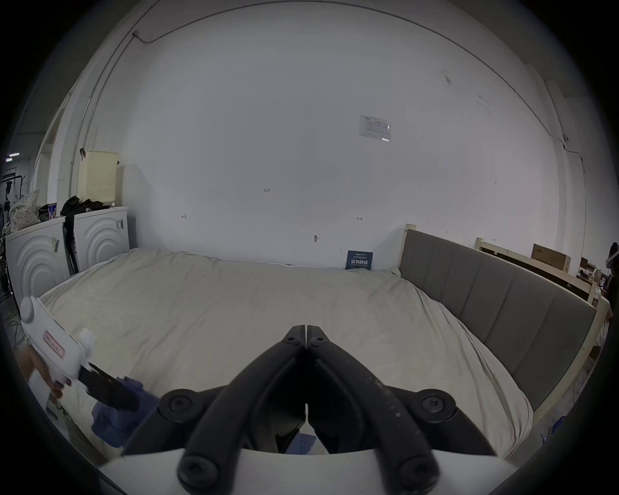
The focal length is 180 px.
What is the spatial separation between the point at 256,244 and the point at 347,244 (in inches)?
23.54

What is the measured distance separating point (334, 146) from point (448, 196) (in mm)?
934

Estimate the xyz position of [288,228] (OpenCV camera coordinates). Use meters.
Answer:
(-0.137, -0.122, 1.155)

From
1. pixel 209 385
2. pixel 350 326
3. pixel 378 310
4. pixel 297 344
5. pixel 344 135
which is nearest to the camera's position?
pixel 297 344

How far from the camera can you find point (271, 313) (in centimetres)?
60.5

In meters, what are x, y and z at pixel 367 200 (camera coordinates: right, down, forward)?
(0.369, -0.307, 1.111)

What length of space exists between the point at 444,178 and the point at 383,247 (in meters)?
0.73

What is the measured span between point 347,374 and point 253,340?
490mm

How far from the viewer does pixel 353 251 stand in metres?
1.19

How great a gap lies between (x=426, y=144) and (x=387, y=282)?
1024 mm

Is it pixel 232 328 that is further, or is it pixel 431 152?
pixel 431 152

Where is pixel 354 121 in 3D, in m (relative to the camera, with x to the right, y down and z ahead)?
(0.290, -0.832, 0.989)

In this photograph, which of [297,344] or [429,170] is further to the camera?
[429,170]

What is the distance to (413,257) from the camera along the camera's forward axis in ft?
3.07

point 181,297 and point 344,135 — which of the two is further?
point 344,135

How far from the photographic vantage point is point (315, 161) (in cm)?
105.8

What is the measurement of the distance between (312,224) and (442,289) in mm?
820

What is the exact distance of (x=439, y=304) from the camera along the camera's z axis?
0.62 metres

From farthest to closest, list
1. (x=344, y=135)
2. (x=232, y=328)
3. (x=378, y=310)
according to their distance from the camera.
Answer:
(x=344, y=135)
(x=378, y=310)
(x=232, y=328)

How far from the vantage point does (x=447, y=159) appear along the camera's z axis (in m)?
1.02

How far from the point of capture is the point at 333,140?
102.5 cm

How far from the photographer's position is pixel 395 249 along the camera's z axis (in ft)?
3.88

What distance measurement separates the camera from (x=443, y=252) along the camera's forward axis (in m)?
0.68
